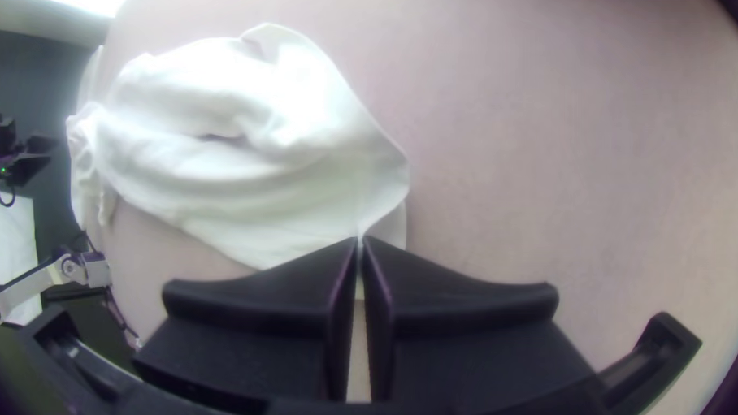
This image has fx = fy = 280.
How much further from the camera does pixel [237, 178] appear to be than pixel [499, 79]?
0.026m
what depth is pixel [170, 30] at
0.215m
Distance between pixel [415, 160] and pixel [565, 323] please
0.117m
